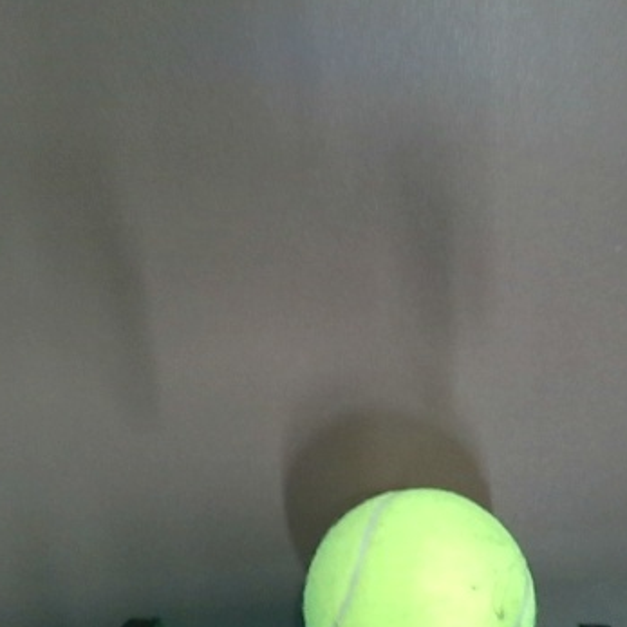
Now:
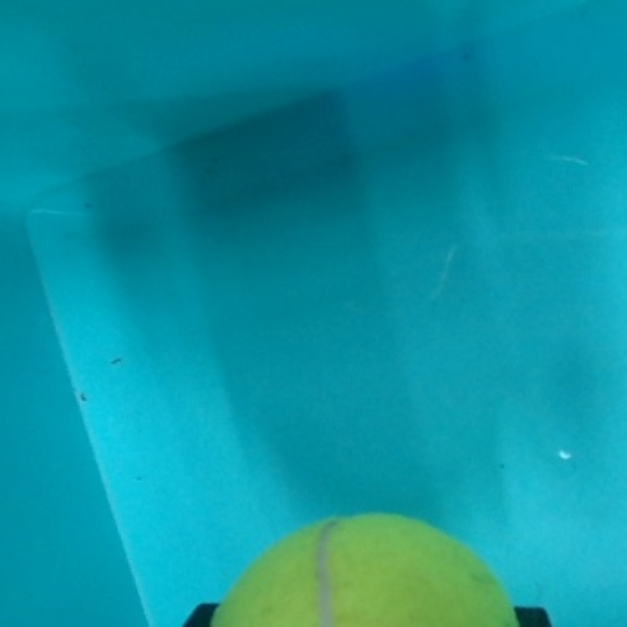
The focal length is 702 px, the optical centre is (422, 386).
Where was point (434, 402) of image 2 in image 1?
out of view
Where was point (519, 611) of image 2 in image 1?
on the gripper
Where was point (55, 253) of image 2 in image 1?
out of view
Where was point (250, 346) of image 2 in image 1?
out of view
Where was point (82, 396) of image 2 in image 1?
out of view
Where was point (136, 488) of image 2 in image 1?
out of view
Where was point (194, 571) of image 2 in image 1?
out of view
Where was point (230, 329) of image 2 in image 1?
out of view
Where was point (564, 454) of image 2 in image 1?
out of view
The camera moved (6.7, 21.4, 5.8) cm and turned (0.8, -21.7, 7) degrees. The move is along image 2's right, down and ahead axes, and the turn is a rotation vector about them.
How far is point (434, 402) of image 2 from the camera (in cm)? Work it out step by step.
Same point in image 1: out of view, so can't triangulate
Estimated depth: about 20.3 cm
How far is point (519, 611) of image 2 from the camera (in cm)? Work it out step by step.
Same point in image 1: it moves with the camera, so can't triangulate
Estimated depth: about 14.8 cm
